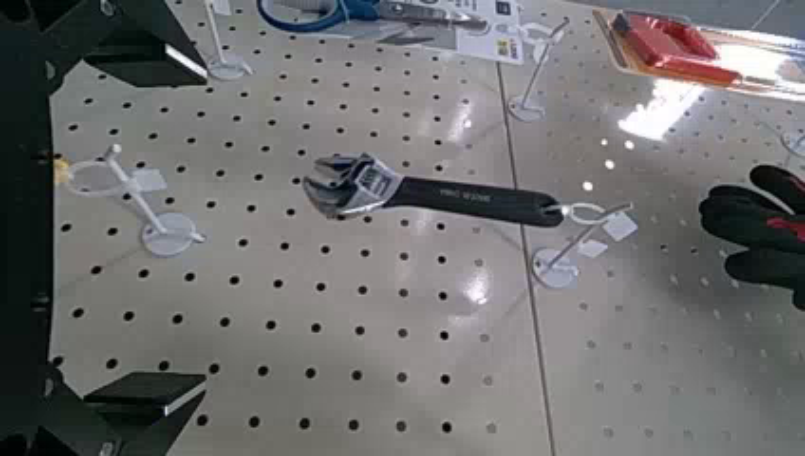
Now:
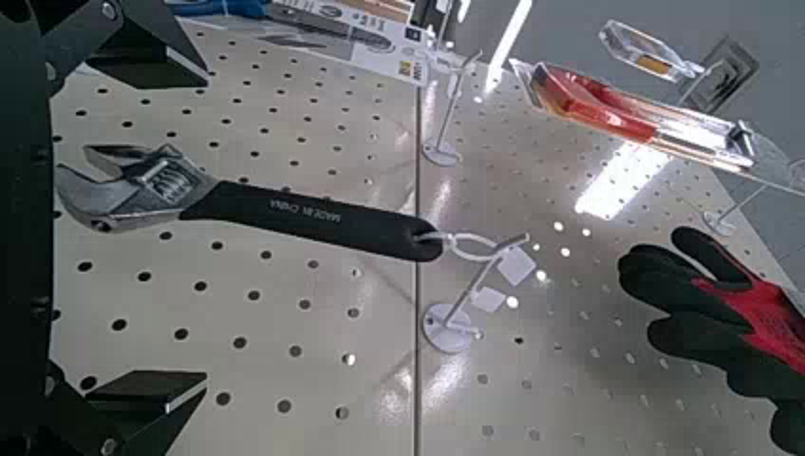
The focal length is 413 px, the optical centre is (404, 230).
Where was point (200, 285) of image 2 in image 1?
[364, 252]
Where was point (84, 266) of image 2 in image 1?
[283, 246]
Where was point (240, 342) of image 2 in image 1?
[403, 292]
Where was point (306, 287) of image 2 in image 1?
[440, 246]
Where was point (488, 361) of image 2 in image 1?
[587, 292]
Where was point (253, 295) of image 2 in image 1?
[404, 256]
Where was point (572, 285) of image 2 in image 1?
[652, 223]
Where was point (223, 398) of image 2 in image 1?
[402, 332]
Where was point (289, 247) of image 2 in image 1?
[420, 214]
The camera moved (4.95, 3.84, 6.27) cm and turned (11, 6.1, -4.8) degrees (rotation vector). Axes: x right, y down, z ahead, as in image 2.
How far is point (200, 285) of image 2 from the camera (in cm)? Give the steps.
Same point in image 1: (364, 252)
Lens distortion: small
Corrected for the turn = (364, 252) rotated by (-11, -6.1, 4.8) degrees = (312, 329)
Disparity in x = 312 - 200 = 112 px
Pixels from centre = 312 - 404 = -92 px
Depth = (focal length * move right - pixels from centre * move ahead) / disparity = (413 * 4.95 - (-92) * 6.27) / 112 = (2044.35 - (-576.84)) / 112 = 2621.19 / 112 = 23.4 cm
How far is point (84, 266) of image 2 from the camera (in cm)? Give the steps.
Same point in image 1: (283, 246)
Lens distortion: small
Corrected for the turn = (283, 246) rotated by (-11, -6.1, 4.8) degrees = (225, 316)
Disparity in x = 225 - 84 = 141 px
Pixels from centre = 225 - 404 = -179 px
Depth = (focal length * move right - pixels from centre * move ahead) / disparity = (413 * 4.95 - (-179) * 6.27) / 141 = (2044.35 - (-1122.33)) / 141 = 3166.68 / 141 = 22.5 cm
